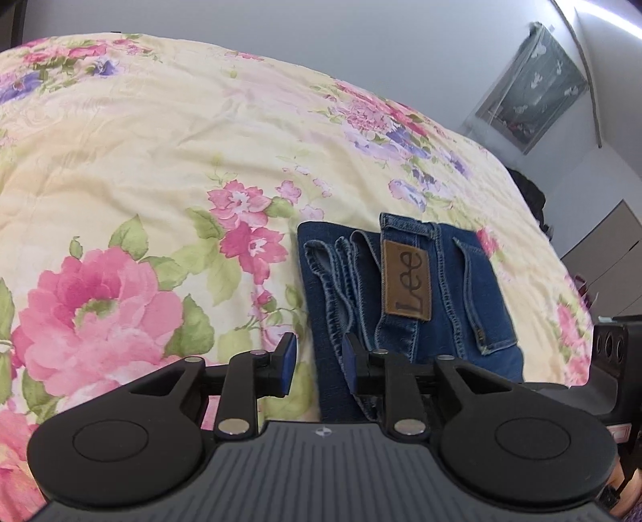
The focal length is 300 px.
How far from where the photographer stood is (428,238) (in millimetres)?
305

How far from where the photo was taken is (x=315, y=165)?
0.39 meters

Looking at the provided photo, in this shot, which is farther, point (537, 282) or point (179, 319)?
point (537, 282)

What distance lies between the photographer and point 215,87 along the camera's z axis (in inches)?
16.73

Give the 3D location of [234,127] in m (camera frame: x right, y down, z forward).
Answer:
(-0.122, -0.194, 0.369)

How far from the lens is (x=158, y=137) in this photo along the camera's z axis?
0.978 ft

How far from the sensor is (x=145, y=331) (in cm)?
18.8

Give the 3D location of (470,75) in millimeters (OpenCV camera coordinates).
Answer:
(1030, -1342, 1592)

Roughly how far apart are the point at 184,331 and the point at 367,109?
1.980ft

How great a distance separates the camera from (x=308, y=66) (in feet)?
4.80

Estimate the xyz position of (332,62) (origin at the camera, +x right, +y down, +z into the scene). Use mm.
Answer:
(54, -1206, 1469)

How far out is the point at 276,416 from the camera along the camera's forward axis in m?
0.20

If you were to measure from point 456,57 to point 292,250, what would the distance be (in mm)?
2031

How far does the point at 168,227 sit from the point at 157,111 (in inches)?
8.28

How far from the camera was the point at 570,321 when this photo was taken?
51.2cm

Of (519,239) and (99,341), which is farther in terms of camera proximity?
(519,239)

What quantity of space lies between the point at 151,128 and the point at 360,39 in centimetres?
162.0

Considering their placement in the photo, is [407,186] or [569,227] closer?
[407,186]

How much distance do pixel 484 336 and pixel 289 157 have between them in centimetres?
32.0

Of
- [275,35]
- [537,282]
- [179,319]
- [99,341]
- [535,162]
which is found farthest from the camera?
[535,162]

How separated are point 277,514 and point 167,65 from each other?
64.8cm

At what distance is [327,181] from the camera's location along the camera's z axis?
38.2cm

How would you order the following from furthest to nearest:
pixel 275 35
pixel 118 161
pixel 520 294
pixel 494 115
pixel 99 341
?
pixel 494 115, pixel 275 35, pixel 520 294, pixel 118 161, pixel 99 341
